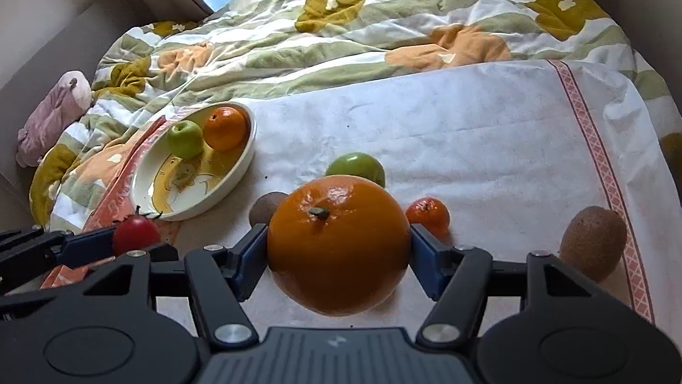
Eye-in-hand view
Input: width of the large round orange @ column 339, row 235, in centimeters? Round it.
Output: Around 5 cm
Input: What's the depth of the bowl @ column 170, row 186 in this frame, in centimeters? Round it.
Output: Around 44 cm
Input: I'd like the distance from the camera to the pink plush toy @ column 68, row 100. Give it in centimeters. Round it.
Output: Around 100 cm
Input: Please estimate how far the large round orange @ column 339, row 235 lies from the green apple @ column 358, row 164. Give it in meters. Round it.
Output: Around 0.19 m
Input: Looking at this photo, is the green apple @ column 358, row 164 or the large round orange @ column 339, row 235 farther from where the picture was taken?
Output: The green apple
